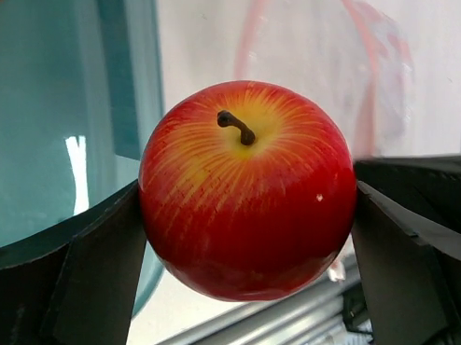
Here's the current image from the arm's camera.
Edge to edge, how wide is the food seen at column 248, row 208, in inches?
2.8 inches
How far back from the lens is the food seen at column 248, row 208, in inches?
4.1 inches
